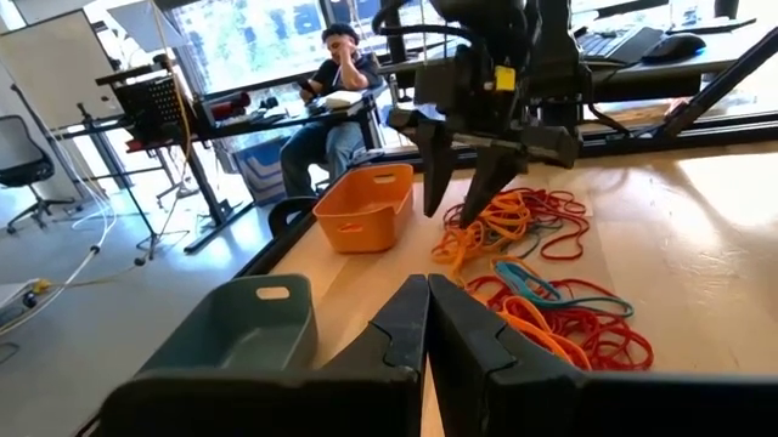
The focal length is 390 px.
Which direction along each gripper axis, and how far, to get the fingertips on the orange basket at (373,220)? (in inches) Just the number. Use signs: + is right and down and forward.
[-1.3, 3.9, 13.1]

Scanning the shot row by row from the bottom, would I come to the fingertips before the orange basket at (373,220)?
yes

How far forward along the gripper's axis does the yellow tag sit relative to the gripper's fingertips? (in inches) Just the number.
9.7

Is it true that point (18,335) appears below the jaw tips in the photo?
yes

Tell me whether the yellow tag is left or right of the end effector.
right

